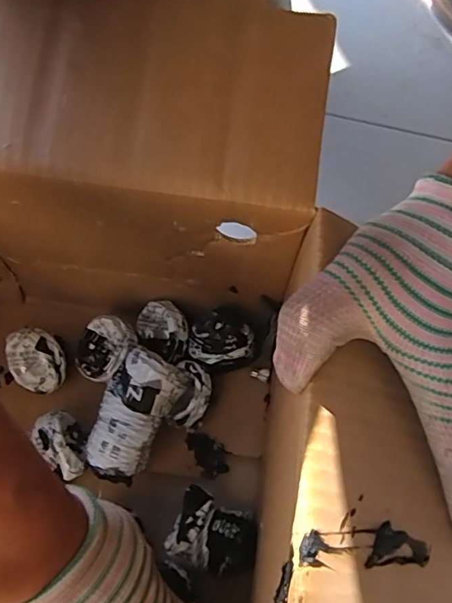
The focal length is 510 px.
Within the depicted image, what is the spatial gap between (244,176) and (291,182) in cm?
2.4

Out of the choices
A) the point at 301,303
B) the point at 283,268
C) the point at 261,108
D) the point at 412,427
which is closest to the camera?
the point at 301,303

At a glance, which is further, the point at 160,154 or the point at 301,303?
the point at 160,154

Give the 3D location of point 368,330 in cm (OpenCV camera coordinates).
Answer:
(6.4, 1.3, 23.1)

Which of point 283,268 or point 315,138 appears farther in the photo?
point 283,268

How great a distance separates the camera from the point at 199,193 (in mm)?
269

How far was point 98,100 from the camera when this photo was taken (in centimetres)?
27.5

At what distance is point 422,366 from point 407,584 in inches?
3.78

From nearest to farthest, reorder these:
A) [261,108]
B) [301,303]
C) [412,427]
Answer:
[301,303]
[412,427]
[261,108]

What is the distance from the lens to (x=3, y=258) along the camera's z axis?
0.382 m

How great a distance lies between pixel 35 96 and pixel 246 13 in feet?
0.394

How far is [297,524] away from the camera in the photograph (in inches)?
8.20

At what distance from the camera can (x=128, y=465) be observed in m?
0.349

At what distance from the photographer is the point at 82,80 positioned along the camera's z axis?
27.7cm

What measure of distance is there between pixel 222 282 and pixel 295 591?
0.710 ft

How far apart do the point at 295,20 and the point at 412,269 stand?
0.153 metres

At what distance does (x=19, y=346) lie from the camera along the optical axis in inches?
15.39

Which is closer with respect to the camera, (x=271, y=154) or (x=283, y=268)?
(x=271, y=154)

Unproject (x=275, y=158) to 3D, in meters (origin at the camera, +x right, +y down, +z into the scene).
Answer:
(0.025, -0.073, 0.268)

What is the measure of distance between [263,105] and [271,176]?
0.039m

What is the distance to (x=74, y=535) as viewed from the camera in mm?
229

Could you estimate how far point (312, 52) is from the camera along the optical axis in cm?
27.8

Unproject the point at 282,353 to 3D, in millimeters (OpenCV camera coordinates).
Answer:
(25, 24, 231)
